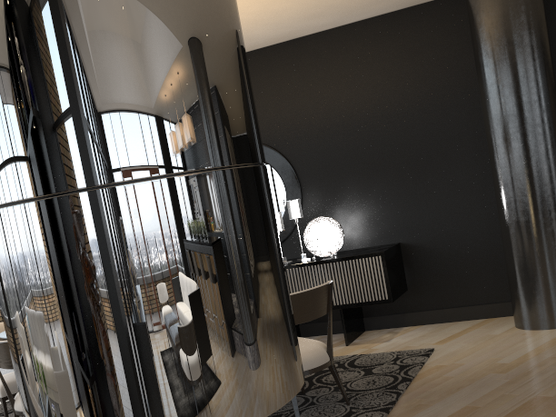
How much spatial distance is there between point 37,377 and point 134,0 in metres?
0.82

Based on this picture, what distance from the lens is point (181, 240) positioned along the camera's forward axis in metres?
1.72

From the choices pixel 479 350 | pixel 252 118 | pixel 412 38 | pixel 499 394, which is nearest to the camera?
pixel 252 118

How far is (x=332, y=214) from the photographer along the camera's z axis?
294 inches

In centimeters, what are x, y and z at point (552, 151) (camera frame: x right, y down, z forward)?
(203, -41, 618)

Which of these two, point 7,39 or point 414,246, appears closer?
point 7,39

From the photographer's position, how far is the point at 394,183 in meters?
7.23

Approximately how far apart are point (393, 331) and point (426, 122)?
185cm

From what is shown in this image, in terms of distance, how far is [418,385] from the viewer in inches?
206

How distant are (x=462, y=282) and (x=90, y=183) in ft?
19.2

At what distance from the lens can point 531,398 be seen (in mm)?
4565

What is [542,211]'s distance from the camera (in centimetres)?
616

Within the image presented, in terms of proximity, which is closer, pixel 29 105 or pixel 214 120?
pixel 29 105

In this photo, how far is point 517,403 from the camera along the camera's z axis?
451 cm

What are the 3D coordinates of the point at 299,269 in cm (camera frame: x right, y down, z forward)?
(18, 53, 696)

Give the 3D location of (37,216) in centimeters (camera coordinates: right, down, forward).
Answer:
(-49, 2, 162)

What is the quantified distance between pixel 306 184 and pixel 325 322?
130 centimetres

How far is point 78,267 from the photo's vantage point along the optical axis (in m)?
1.62

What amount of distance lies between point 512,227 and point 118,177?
5100mm

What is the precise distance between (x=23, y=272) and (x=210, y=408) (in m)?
0.50

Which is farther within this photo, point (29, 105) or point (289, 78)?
point (289, 78)

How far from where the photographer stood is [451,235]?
7088 millimetres

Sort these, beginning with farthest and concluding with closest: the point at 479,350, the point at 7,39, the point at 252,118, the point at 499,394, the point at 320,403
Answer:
the point at 479,350, the point at 320,403, the point at 499,394, the point at 252,118, the point at 7,39
